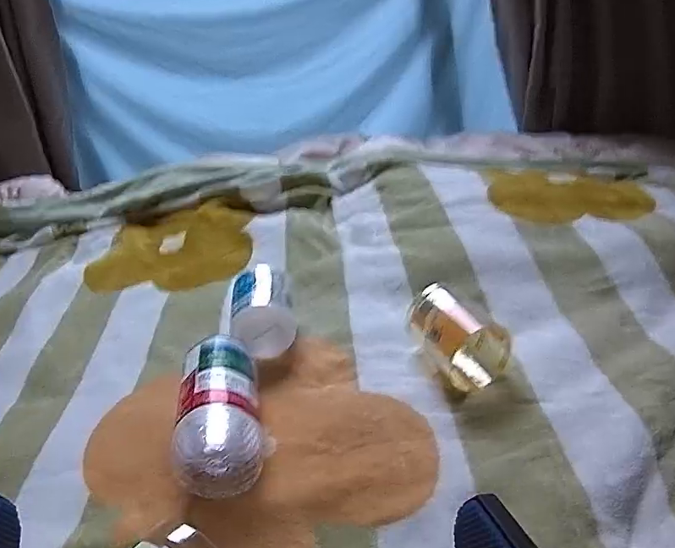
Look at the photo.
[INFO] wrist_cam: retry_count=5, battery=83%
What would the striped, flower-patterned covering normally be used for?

It is normally used to cover a bed or keep someone warm.

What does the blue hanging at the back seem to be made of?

Fabric

depth from camera for the red label at (219, 395)
Use centimetres.

34.1 centimetres

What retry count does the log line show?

The log line shows a retry count of 5.

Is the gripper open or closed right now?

The gripper is open, with its two dark tips far apart.

What distance separates point (234, 21) from the red label at (219, 395), in centimetres?

103.5 centimetres

